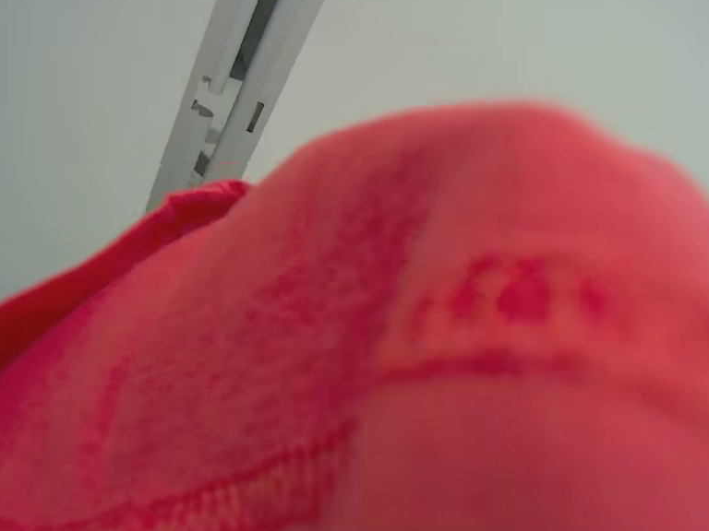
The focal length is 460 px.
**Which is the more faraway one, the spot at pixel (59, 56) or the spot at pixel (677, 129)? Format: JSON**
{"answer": "spot at pixel (677, 129)"}

